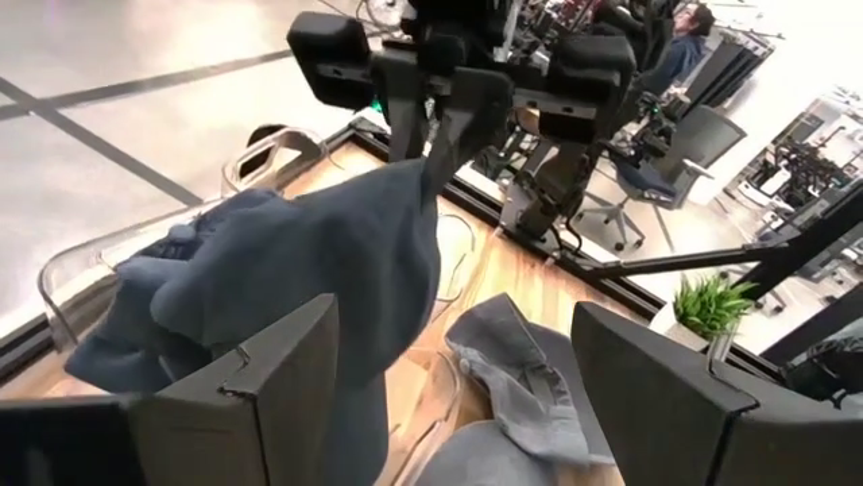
What advance is still needed to bring the fingertips level with the fabric seen at column 478, row 459 (millimetres)?
Answer: 199 mm
Left of the end effector or right of it, where's the fabric seen at column 478, row 459?
Answer: Right
Hey, is the cloth seen at column 274, row 261 within 74 mm of your fingertips right now? True or false?
Answer: False
wrist cam says up or down from the gripper axis for the fabric seen at column 478, row 459?
Answer: Down
